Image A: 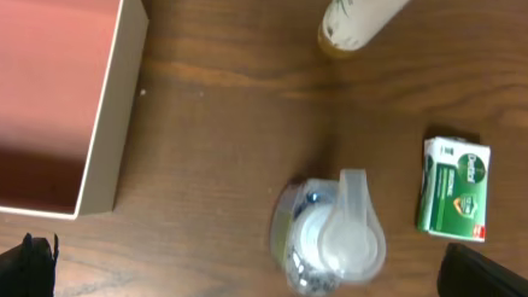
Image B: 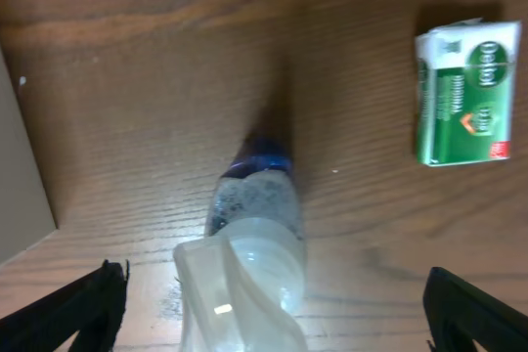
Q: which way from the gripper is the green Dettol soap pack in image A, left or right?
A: Right
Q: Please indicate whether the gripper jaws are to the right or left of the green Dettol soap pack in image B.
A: Left
